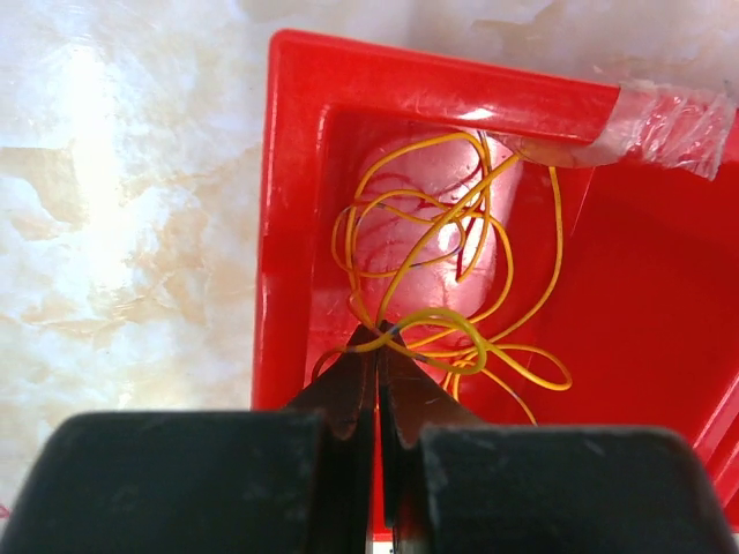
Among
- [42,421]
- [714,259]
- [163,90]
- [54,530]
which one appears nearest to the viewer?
[54,530]

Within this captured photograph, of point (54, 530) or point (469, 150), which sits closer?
point (54, 530)

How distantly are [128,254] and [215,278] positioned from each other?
0.097 ft

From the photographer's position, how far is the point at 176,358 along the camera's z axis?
0.570ft

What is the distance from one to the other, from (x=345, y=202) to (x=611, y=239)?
0.090 meters

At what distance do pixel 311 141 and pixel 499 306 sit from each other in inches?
5.02

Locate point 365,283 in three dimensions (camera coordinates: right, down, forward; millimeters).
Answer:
(-4, 2, 167)

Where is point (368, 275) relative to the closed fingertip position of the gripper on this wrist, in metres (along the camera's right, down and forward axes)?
(-0.003, -0.020, 0.014)

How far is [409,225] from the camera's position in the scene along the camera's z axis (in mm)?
160

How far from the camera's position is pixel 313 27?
5.23 inches

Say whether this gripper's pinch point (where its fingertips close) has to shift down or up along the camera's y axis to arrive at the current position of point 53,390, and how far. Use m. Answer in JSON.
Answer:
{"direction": "down", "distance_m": 0.025}

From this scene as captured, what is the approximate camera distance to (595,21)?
142 millimetres

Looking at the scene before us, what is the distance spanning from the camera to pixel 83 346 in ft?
0.547

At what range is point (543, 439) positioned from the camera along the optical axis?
0.033 m

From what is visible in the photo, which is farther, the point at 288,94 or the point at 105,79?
the point at 105,79

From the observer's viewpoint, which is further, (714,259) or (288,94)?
(714,259)

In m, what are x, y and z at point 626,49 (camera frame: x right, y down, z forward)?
(0.083, -0.075, 0.147)

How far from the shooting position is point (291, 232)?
7.8 centimetres

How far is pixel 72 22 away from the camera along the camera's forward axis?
125 mm

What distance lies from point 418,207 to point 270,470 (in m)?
0.134

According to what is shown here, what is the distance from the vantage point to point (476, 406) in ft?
0.649

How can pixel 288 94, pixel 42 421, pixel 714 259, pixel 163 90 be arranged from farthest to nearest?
1. pixel 42 421
2. pixel 163 90
3. pixel 714 259
4. pixel 288 94

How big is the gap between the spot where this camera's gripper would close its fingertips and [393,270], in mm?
28

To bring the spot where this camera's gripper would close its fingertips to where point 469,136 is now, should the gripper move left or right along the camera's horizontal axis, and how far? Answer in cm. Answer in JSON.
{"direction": "right", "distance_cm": 3.0}

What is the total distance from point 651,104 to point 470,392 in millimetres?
144

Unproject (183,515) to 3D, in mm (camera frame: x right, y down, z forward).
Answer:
(-13, 16, 30)

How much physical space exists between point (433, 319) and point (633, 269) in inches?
2.62
